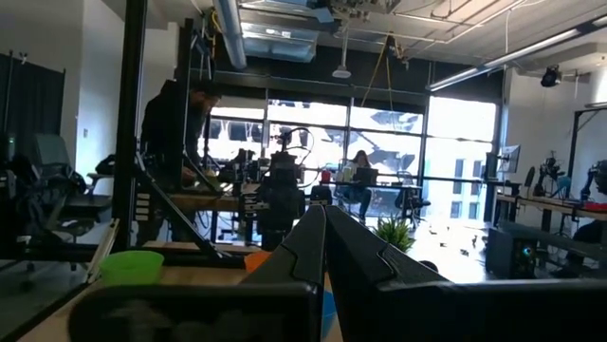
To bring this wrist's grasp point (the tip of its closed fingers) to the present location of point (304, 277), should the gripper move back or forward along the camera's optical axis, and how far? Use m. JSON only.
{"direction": "back", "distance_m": 0.049}

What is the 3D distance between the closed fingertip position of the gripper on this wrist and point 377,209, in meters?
4.84

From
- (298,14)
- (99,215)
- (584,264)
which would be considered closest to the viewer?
(99,215)

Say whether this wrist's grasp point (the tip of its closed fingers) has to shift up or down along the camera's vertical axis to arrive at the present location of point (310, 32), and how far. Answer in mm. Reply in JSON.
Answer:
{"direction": "up", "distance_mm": 1885}

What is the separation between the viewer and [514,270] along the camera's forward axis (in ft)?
10.39

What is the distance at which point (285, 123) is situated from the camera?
478.7 cm

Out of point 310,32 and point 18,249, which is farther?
point 310,32

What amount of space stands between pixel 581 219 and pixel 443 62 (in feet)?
9.92

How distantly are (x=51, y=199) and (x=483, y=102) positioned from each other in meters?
5.69

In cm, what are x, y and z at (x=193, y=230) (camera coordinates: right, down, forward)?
(-26.6, 14.8, 75.1)

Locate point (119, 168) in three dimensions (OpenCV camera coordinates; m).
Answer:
(-0.427, -0.002, 0.718)

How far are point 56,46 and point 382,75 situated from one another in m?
4.29

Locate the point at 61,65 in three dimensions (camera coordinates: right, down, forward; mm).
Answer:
(-2663, -1153, 3370)

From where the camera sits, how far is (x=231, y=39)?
390.5 centimetres

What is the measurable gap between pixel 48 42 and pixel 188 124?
102.93 inches

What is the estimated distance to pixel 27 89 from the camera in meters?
2.94

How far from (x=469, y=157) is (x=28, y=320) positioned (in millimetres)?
5543

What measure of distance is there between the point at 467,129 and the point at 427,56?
4.422 feet

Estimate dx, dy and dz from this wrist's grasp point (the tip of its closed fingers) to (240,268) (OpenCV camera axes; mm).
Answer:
(-163, 224, 651)

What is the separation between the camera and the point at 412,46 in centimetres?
464.8

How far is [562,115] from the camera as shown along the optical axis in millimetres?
4729

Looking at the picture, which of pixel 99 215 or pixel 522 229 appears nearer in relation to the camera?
pixel 99 215

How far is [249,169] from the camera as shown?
79.55 inches

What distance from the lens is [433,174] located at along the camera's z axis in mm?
4948

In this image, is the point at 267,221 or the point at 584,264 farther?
the point at 584,264

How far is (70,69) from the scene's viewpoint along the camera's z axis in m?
3.39

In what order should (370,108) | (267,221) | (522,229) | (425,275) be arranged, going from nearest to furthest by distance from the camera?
(425,275) → (267,221) → (522,229) → (370,108)
